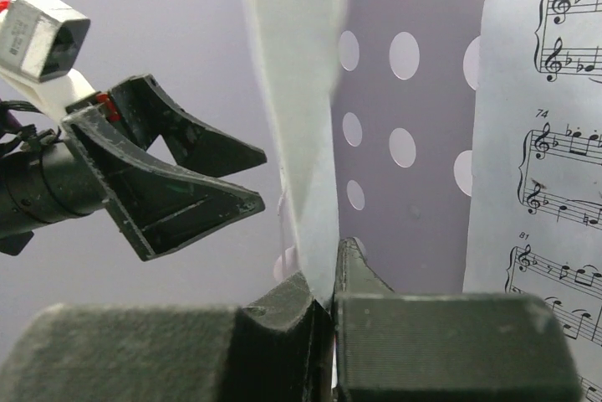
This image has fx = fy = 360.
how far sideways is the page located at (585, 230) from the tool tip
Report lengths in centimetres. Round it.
right 8 centimeters

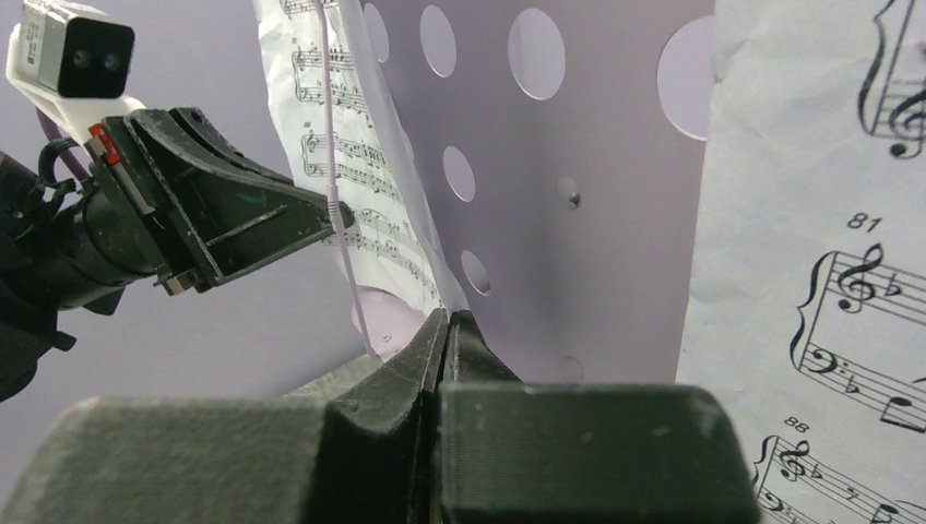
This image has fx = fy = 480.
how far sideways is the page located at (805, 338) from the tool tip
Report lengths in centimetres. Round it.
right 6 centimeters

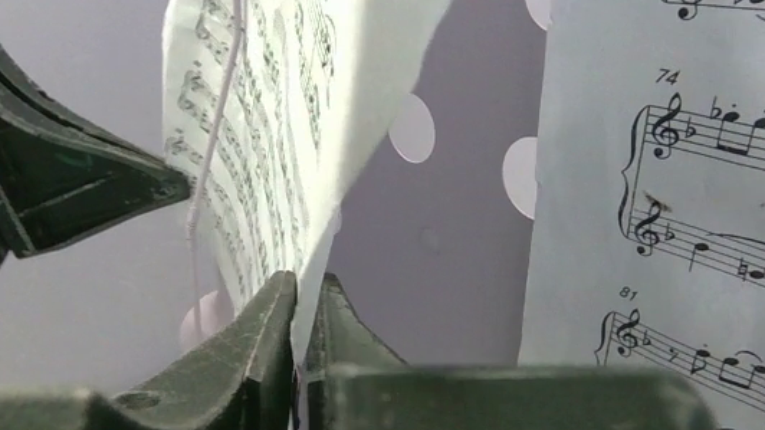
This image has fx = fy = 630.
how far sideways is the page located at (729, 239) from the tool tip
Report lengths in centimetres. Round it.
right 8 centimeters

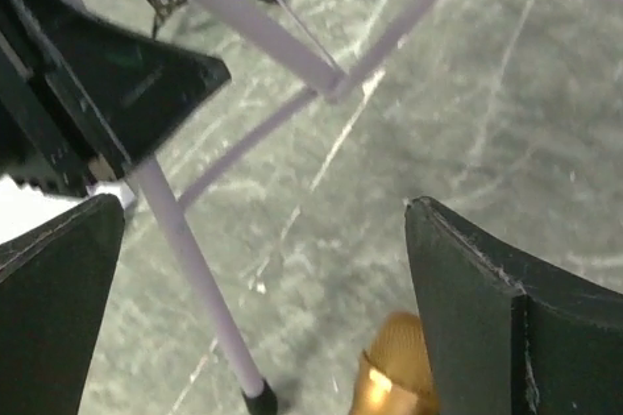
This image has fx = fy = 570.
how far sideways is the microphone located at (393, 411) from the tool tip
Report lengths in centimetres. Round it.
right 6 centimeters

